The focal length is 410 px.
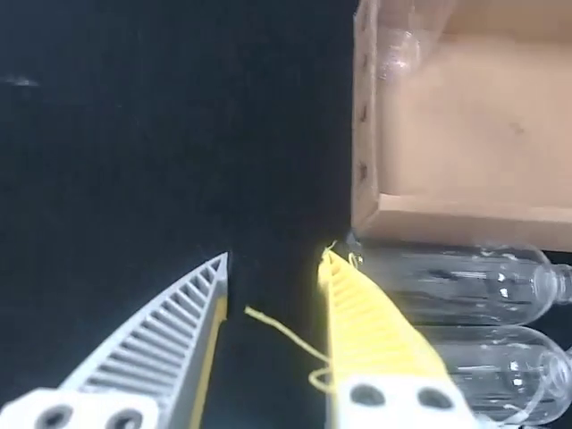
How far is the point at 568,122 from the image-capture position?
0.820ft

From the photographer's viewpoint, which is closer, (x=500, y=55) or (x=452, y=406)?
(x=452, y=406)

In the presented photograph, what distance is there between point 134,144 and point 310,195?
4.22 inches

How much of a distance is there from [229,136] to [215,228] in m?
0.06

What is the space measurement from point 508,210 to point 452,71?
0.13 metres

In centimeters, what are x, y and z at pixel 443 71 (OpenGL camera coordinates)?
(10.7, 8.7, -26.0)

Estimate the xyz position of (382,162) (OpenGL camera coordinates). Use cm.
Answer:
(6.2, 2.7, -23.5)

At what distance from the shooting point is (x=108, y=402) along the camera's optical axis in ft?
0.24

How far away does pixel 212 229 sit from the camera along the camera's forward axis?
22.0 centimetres

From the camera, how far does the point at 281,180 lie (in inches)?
9.16

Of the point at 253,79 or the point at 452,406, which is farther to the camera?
the point at 253,79

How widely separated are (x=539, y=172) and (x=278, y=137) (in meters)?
0.15

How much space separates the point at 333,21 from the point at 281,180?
0.12 metres

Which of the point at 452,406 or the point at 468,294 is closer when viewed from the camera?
the point at 452,406

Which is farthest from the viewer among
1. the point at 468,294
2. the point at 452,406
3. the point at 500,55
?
the point at 500,55

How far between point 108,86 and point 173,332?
0.661 feet

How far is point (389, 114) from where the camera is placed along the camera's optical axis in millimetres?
247

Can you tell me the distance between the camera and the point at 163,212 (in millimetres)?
224

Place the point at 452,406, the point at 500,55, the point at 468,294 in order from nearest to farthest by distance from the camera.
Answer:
the point at 452,406 → the point at 468,294 → the point at 500,55

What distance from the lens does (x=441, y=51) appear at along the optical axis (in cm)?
26.4

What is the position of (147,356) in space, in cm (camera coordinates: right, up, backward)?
(-2.9, -3.3, -9.2)

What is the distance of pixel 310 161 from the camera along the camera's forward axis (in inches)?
9.34

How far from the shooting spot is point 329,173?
0.23 metres
